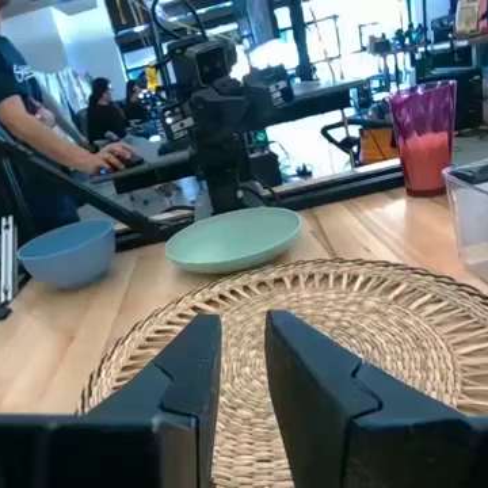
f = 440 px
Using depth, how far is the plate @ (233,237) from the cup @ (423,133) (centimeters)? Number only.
31.9

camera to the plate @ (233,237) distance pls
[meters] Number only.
0.666

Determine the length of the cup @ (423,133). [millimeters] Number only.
163

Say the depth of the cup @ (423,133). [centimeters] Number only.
64.3

